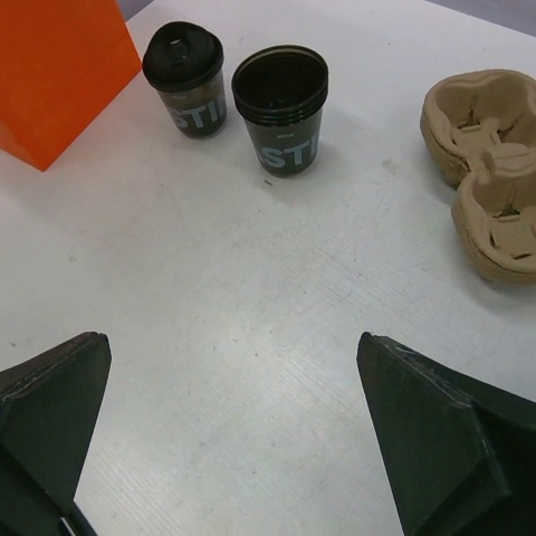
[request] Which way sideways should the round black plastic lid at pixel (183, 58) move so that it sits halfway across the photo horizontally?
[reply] right
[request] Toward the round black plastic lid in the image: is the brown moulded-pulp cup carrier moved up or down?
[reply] up
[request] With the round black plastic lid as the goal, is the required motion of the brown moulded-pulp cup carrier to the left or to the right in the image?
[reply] left
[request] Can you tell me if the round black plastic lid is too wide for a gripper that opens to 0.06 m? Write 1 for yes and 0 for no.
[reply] 1
